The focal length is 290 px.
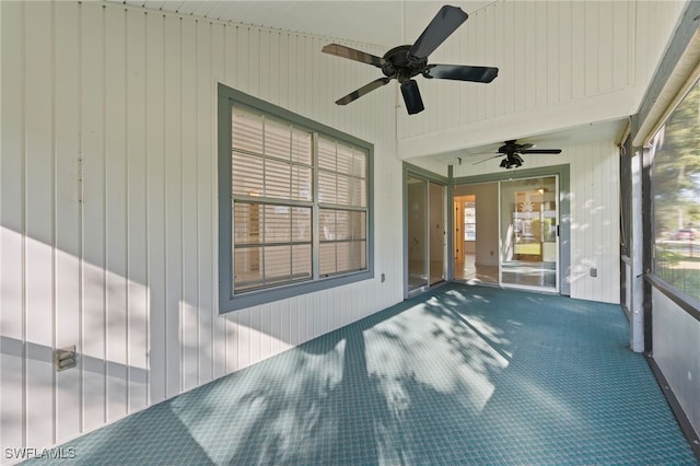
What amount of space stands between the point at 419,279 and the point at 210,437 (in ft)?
14.8

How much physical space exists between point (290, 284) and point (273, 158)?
1.32m

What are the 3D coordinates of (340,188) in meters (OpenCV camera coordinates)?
(-0.12, -0.57, 3.73)

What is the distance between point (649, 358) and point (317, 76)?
437cm

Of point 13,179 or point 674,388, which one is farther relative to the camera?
point 674,388

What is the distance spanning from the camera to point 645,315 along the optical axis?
2809 millimetres

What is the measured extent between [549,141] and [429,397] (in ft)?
14.4

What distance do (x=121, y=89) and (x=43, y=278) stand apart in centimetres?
129

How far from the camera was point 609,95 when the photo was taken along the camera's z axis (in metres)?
3.03

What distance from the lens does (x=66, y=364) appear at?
5.67 feet

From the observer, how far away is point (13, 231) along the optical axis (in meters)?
1.57

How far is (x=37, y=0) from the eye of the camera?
163cm

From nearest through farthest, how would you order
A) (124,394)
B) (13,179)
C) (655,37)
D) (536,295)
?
1. (13,179)
2. (124,394)
3. (655,37)
4. (536,295)

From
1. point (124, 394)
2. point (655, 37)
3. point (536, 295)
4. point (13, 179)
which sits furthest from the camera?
point (536, 295)

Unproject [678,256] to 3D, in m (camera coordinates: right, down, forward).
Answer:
(2.36, 0.17, 2.06)

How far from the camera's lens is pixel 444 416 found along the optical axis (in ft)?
6.24

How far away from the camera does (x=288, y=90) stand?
9.80 feet

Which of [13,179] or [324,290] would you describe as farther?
[324,290]

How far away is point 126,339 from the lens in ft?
6.44

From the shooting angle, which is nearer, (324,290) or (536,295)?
(324,290)

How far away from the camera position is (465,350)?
2895mm

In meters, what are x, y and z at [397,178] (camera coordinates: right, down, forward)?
(0.78, -0.89, 4.71)

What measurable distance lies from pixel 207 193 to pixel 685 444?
3.52 m
